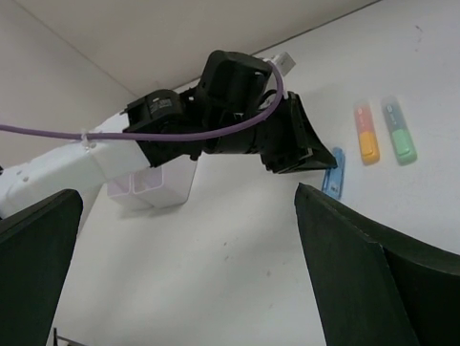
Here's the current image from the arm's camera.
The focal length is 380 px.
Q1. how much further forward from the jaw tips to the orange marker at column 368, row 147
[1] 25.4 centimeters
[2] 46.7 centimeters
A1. [1] 25.4 centimeters

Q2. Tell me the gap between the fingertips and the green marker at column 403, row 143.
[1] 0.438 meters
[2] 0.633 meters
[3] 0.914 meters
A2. [1] 0.438 meters

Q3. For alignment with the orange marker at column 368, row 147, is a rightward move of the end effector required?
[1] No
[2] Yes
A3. [2] Yes

